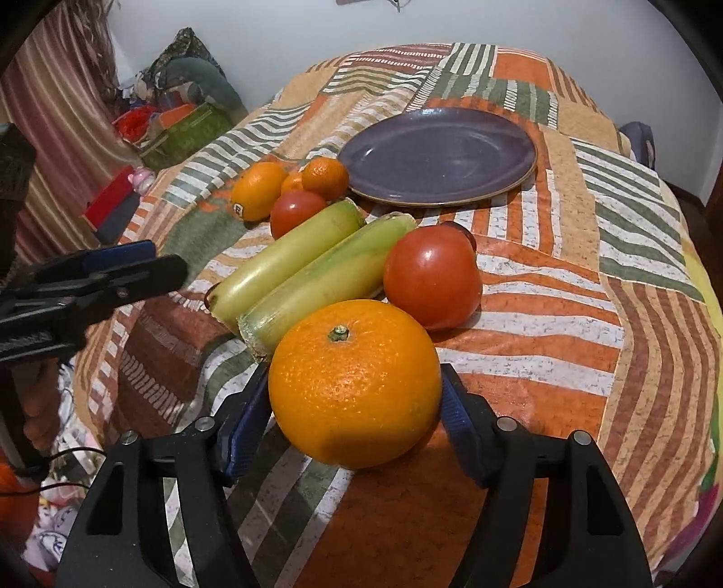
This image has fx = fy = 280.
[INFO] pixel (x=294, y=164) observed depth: 31.2cm
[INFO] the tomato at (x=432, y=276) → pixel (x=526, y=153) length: 18.2cm
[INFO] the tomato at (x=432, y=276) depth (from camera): 11.6cm
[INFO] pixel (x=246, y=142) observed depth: 38.6cm
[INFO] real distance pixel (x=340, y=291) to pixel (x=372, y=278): 1.9cm
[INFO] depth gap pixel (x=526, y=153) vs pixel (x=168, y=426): 5.9cm
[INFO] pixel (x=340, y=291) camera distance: 13.6cm
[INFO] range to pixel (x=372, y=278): 14.4cm
